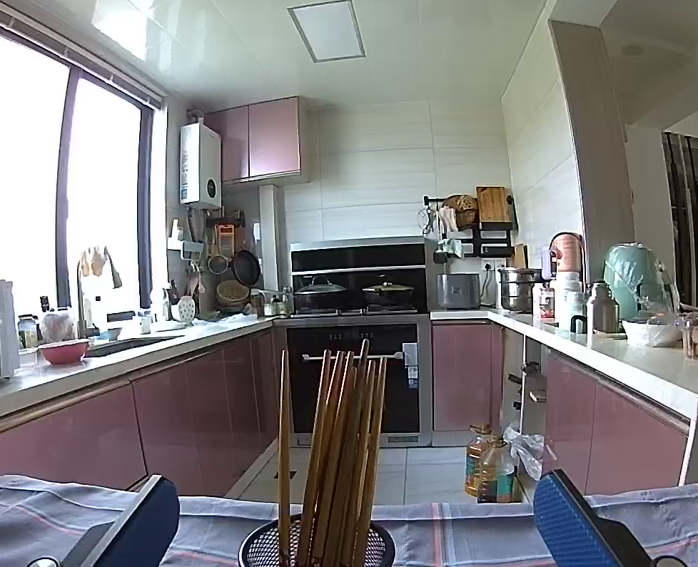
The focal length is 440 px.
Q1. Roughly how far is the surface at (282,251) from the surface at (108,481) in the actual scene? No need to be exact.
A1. Approximately 2.3 m

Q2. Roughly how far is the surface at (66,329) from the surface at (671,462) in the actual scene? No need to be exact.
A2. Approximately 1.9 m

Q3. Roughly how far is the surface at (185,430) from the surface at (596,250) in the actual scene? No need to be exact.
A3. Approximately 1.8 m

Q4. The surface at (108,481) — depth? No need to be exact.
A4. Approximately 1.0 m

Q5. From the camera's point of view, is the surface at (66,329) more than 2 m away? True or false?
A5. False

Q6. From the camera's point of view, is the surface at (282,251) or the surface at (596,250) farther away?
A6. The surface at (282,251)

